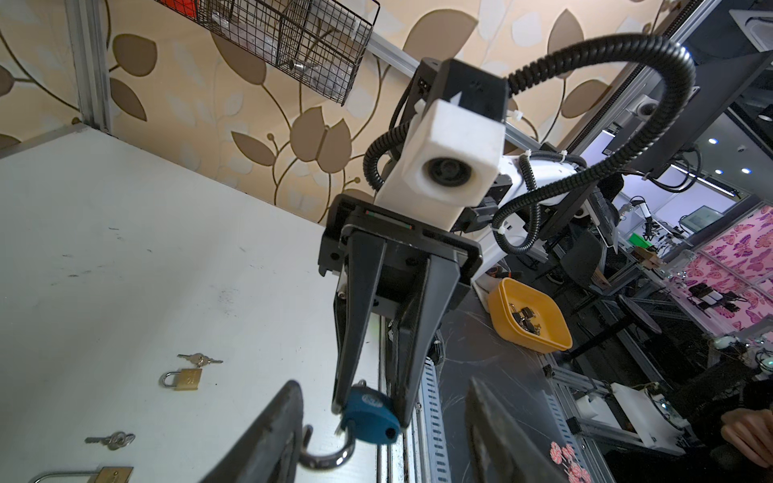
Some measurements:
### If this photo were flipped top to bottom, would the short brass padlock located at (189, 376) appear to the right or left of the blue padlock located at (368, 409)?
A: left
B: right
A

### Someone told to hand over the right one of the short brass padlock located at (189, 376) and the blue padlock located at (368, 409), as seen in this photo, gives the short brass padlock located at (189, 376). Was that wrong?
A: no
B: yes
B

